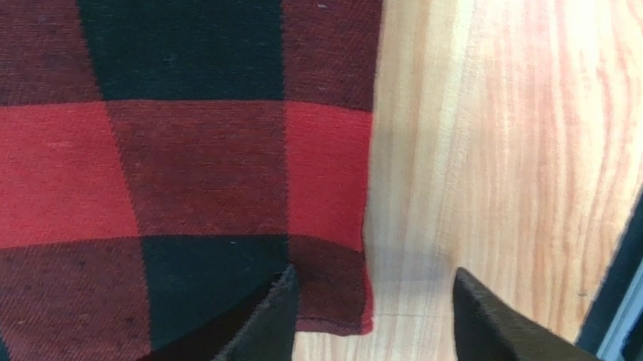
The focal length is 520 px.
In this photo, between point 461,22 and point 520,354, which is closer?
point 520,354

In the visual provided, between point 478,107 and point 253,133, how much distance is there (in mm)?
53

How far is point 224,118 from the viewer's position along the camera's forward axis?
4.70 inches

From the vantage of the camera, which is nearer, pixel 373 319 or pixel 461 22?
pixel 461 22

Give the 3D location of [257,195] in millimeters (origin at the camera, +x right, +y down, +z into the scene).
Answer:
(-15, 4, 132)

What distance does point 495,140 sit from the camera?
0.126 m

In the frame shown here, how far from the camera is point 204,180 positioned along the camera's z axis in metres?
0.129

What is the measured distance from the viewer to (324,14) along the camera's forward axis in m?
0.109

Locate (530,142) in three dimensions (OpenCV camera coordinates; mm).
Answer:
(52, -10, 126)

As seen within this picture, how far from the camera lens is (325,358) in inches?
6.90

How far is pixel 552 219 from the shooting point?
139 millimetres

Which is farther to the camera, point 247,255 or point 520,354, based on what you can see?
point 247,255

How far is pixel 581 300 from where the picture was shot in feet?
0.512

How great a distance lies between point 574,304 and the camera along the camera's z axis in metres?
0.157

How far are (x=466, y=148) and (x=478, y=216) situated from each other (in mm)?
22

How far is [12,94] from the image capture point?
117mm

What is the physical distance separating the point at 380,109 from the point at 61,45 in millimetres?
67

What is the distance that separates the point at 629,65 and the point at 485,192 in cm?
4.5

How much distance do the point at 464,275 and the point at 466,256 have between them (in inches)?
0.71

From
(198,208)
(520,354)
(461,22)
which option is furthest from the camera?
(198,208)

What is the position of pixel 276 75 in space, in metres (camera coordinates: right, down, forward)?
(-0.009, -0.022, 0.113)

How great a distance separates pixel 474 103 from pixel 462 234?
40 millimetres

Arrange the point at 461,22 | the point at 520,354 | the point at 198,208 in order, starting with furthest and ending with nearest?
1. the point at 198,208
2. the point at 461,22
3. the point at 520,354
